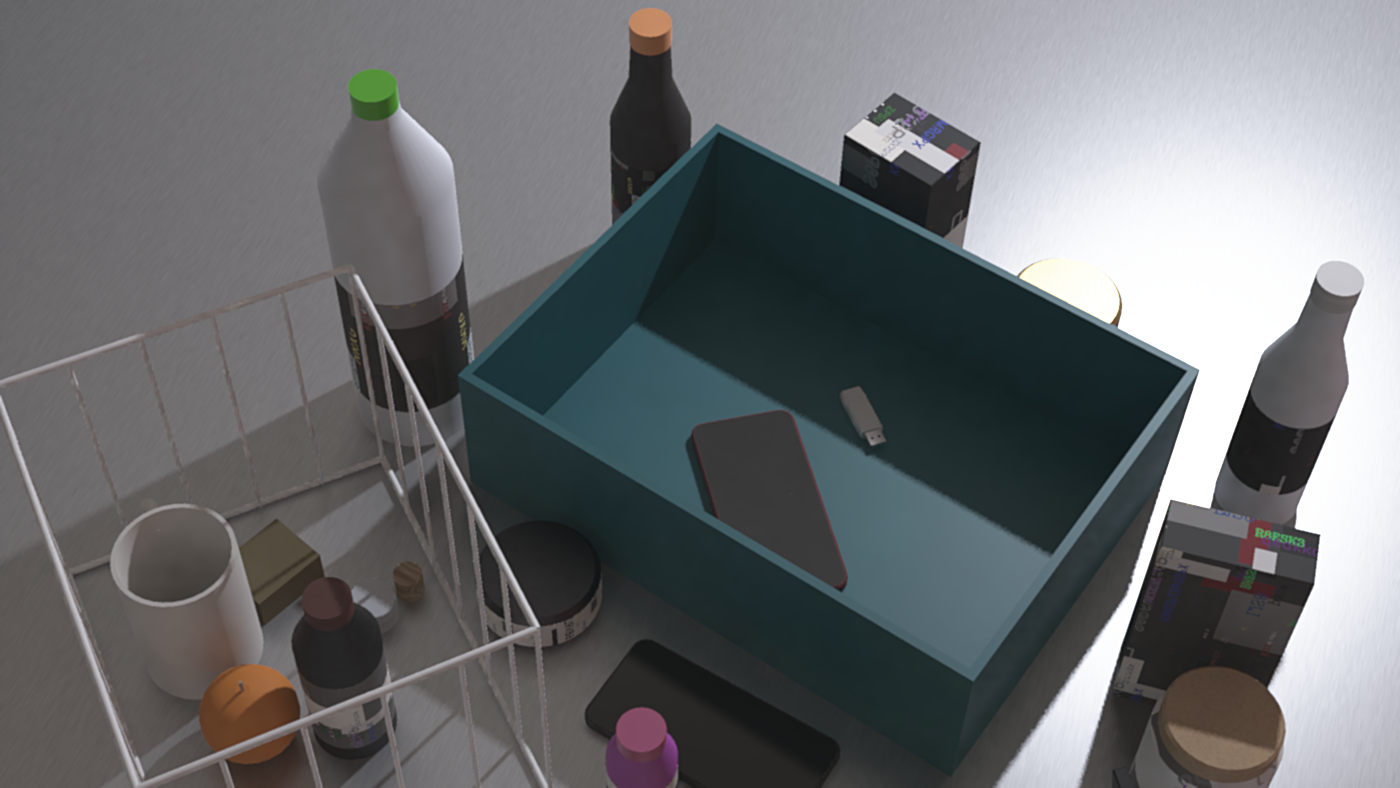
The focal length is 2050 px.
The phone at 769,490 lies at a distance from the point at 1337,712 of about 1.3 feet.
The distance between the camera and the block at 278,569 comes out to 4.5 feet.
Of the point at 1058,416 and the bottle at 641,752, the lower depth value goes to the bottle at 641,752.
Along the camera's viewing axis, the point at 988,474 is 4.8 feet out.
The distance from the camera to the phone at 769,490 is 4.8 feet.
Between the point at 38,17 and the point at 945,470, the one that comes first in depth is the point at 945,470.
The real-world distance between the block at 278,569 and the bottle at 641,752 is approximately 1.0 feet.
